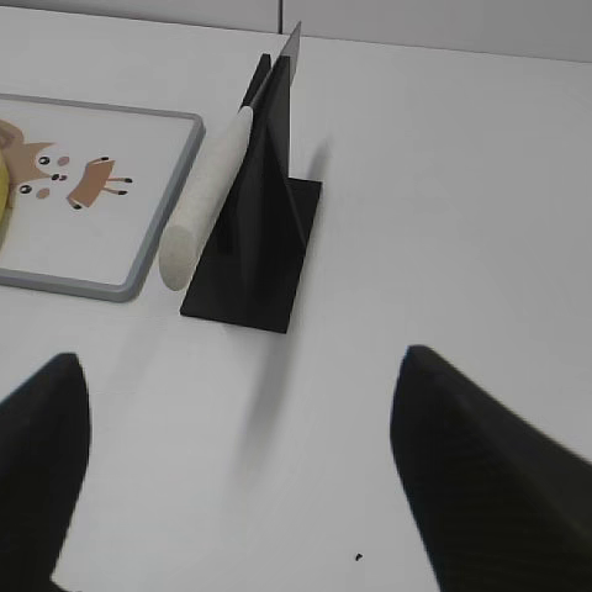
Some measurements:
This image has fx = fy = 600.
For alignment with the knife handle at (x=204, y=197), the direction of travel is left.
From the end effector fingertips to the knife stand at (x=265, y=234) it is 12.5 inches.
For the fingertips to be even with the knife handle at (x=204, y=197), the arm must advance 7.3 inches.
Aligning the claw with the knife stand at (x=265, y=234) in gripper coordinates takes 0.8 inches right and 3.2 inches down.
